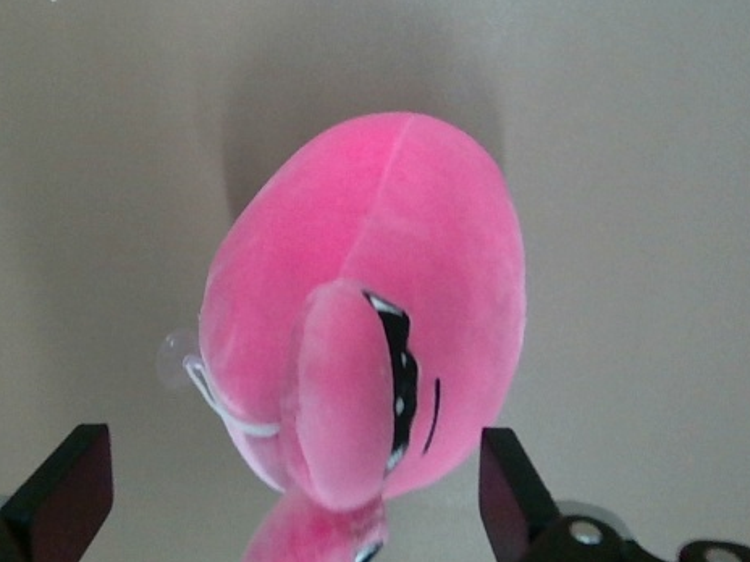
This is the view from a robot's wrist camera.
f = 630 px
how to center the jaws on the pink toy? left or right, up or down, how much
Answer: Right by 0.7 in, then up by 1.5 in.
